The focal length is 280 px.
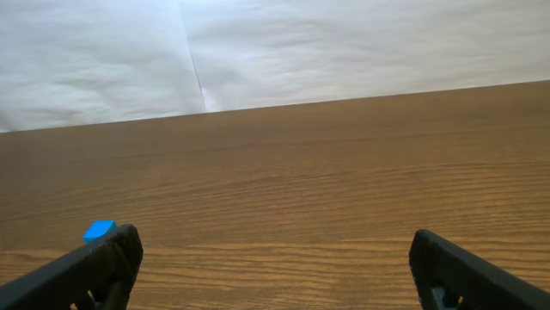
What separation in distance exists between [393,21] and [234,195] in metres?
0.43

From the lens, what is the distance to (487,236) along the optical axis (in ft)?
0.94

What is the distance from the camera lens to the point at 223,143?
0.53m

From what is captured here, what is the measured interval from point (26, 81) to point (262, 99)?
1.828 feet

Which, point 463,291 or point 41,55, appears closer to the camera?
point 463,291

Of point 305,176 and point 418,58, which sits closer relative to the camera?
point 305,176

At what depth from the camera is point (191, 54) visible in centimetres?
58.9

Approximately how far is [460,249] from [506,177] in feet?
1.20

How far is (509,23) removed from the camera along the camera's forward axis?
51.1 cm

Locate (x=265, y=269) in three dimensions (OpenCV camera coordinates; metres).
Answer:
(-0.008, 0.115, 0.290)

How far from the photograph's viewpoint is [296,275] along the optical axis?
0.28 m

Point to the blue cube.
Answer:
(100, 228)

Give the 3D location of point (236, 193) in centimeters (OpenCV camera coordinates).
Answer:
(-5.3, 5.0, 40.0)

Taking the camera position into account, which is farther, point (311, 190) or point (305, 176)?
point (305, 176)

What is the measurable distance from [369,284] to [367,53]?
45.2 cm

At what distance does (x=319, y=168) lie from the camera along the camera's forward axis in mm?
423

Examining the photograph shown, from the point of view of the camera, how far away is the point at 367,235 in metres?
0.31

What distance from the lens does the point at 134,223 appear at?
14.78 inches
